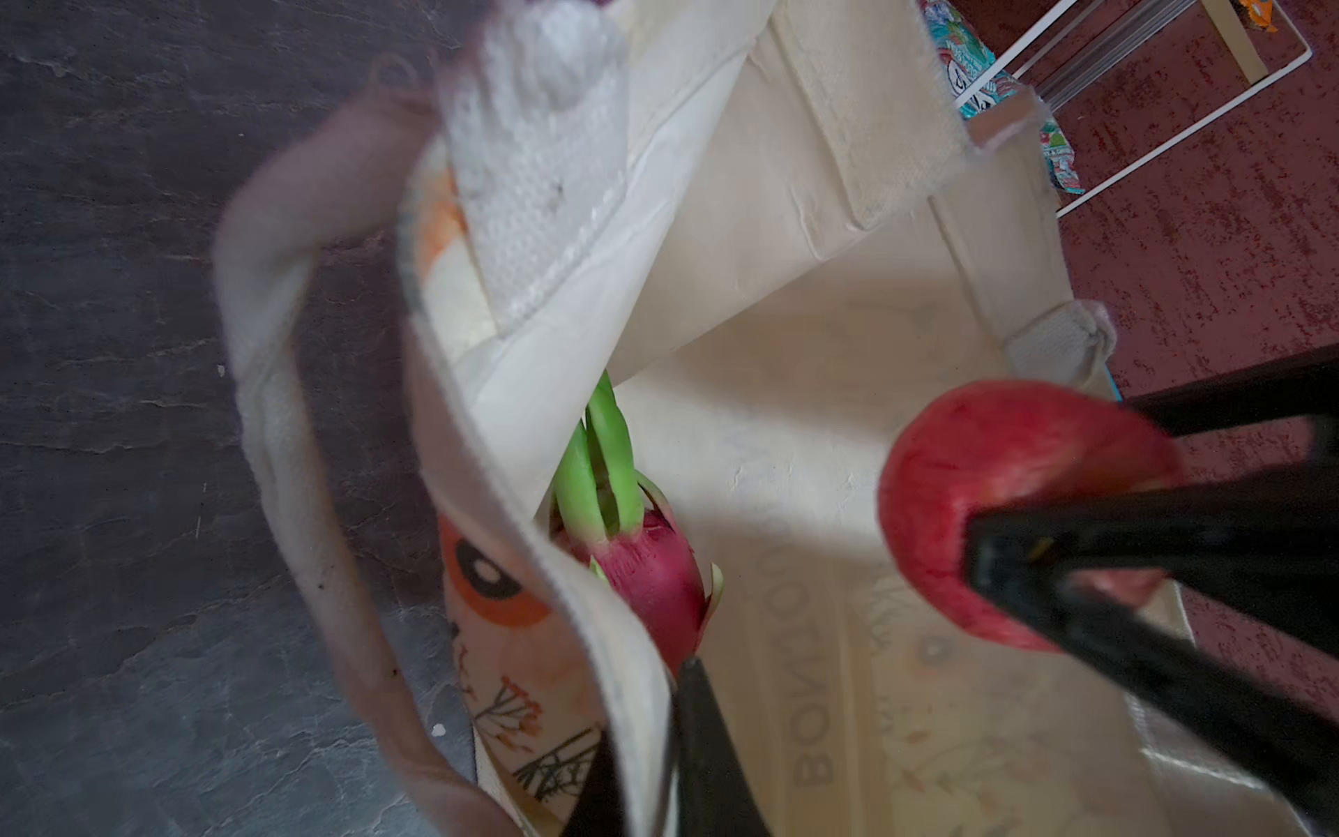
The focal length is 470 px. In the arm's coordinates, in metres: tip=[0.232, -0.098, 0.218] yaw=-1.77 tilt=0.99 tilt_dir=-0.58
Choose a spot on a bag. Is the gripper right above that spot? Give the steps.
Bag: pixel (699, 149)
Spot straight below the gripper: (475, 661)
Gap right in the image ~ -0.008 m, after correcting for the viewing angle (in raw pixels, the point is right of the landing spot)
Gap up in the image ~ 0.100 m
Image right, in the arm's axes = (cos(yaw), sin(yaw)) = (cos(-1.77), sin(-1.77)) = (-0.198, -0.980)
Image up, in the arm's axes = (-sin(yaw), cos(yaw)) = (0.980, -0.198)
Move = gap right * image right + gap up * image up = -0.008 * (-0.198, -0.980) + 0.100 * (0.980, -0.198) = (0.100, -0.012) m
Target = tip + move = (0.232, -0.098) + (0.100, -0.012) = (0.332, -0.110) m
Distance to move = sqrt(0.100**2 + (-0.012)**2) = 0.101 m
Lined up (within 0.02 m)? 0.101 >= 0.02, so no
